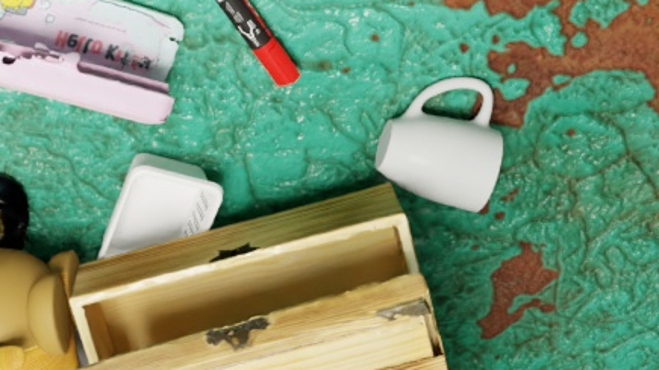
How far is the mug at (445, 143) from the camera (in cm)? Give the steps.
Edge pixels: (458, 76), (458, 208)
True size ~ 11.0 cm
Apparent size = 208 - 76 = 132 px
Focal length ~ 1390 px
Distance from the camera = focal length * true size / apparent size = 1390 * 11.0 / 132 = 115.8 cm
